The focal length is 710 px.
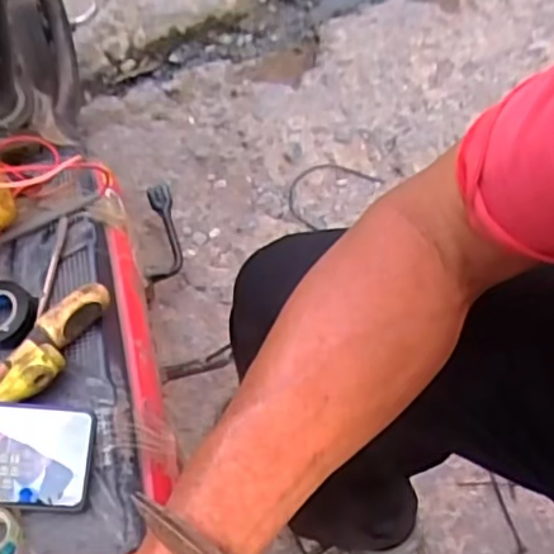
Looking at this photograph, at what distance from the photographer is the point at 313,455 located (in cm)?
35.0

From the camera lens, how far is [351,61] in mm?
1366

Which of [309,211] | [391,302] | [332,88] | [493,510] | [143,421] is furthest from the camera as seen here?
[332,88]

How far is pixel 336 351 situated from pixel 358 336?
0.01 m

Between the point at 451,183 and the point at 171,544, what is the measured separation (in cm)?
22.5

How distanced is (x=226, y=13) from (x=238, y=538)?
1393 millimetres

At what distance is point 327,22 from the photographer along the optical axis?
4.815ft

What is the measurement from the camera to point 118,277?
2.250 ft

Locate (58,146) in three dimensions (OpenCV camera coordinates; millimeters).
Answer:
(-241, -144, 781)

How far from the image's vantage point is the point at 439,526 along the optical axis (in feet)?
2.81

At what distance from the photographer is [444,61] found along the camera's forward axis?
1.38m

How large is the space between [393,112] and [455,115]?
0.11 metres

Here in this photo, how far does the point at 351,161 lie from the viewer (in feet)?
4.07

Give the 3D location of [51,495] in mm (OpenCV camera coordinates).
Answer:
(-168, 162, 519)

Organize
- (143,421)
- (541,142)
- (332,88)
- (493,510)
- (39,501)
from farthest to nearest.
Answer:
(332,88), (493,510), (143,421), (39,501), (541,142)

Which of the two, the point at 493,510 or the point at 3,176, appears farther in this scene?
the point at 493,510

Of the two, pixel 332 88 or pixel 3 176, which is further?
pixel 332 88

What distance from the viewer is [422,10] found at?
1.44m

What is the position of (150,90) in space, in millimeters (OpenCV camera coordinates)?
(-252, -369, 1411)

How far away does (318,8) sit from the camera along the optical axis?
1.51 meters

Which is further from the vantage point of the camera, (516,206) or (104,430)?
(104,430)

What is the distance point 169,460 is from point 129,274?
20.5 centimetres

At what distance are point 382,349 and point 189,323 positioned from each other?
71.6cm
